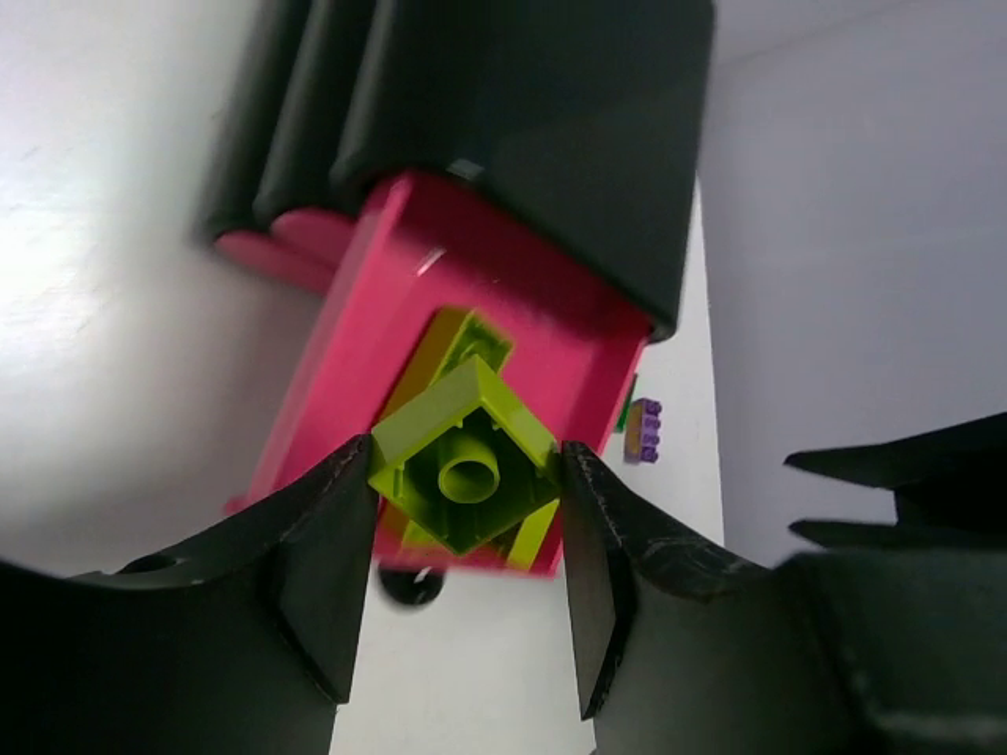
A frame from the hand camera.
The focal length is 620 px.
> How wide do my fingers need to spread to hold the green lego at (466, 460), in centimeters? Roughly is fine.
4 cm
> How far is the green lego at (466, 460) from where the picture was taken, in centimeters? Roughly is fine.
14 cm
